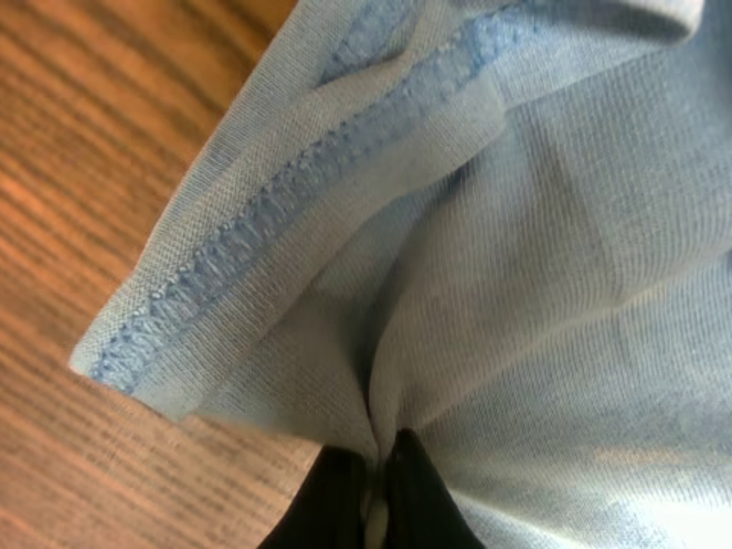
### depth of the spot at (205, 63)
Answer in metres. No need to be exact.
0.09 metres

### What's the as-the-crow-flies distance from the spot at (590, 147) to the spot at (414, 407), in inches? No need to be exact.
2 inches

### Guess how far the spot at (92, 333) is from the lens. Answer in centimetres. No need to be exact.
9 centimetres

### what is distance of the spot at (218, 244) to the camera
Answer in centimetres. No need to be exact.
9 centimetres

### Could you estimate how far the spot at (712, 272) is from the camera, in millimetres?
91 millimetres

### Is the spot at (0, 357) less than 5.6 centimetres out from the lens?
Nope

